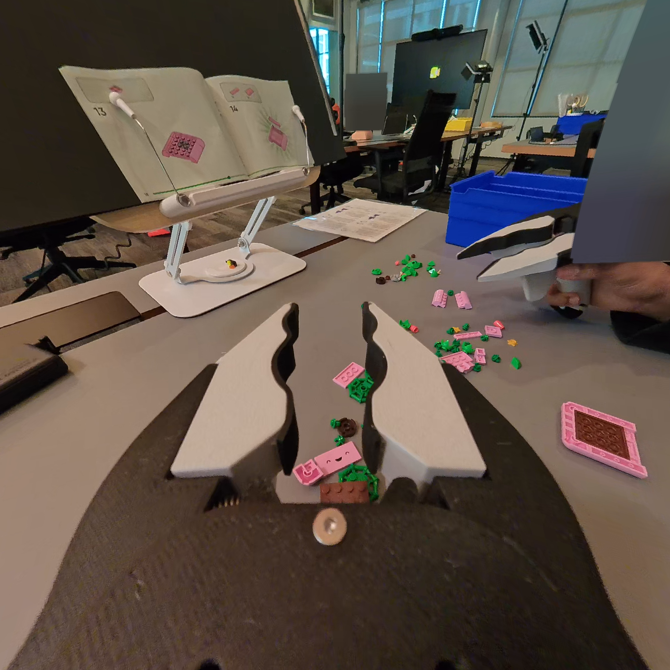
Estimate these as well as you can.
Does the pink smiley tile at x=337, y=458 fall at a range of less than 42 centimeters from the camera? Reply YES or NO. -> YES
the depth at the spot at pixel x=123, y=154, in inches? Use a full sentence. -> Looking through the camera, the spot at pixel x=123, y=154 is about 9.6 inches away.
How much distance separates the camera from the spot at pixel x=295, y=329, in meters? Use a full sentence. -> The camera is separated from the spot at pixel x=295, y=329 by 0.127 meters.
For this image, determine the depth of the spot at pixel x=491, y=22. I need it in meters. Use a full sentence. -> The range from the camera to the spot at pixel x=491, y=22 is 4.967 meters.
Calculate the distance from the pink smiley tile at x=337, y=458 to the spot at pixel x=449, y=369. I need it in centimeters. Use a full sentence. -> Going straight from the pink smiley tile at x=337, y=458 to the spot at pixel x=449, y=369 covers 14.7 centimeters.
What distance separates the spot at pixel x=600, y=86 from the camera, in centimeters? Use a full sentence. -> The spot at pixel x=600, y=86 appears at a camera distance of 451.0 centimeters.
